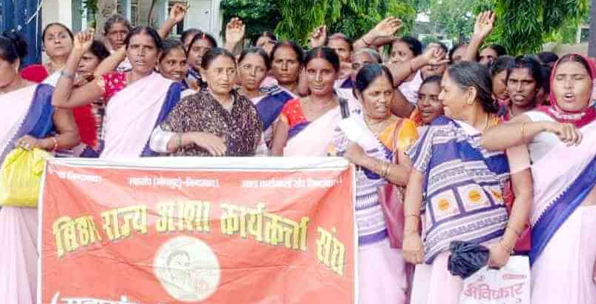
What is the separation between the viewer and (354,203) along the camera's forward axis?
332cm

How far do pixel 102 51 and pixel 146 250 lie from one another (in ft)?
6.12

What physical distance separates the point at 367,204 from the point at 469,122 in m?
0.62

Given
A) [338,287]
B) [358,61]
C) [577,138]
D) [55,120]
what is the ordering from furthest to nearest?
[358,61] > [55,120] > [338,287] > [577,138]

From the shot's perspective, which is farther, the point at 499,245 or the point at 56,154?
the point at 56,154

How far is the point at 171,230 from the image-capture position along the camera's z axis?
11.6 feet

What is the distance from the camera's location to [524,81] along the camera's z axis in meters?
3.48

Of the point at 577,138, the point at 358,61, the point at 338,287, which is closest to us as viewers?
the point at 577,138

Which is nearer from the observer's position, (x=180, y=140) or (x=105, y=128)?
(x=180, y=140)

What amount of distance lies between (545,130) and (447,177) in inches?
17.2

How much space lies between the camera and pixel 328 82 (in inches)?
151

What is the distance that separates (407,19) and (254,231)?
26.3 m

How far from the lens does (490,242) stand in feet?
9.81

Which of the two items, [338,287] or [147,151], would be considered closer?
[338,287]

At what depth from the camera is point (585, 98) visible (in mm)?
3053

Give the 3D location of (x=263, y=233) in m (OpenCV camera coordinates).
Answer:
(-0.16, 0.38, 3.43)

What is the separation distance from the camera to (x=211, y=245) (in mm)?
3502

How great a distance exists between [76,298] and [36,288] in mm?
312

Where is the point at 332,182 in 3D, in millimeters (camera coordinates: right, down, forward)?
(155, 136, 3325)

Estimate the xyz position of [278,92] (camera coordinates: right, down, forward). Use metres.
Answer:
(-0.12, -0.36, 4.35)

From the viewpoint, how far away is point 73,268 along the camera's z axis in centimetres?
373

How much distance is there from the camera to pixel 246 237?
136 inches

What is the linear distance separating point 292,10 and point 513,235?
7029 mm
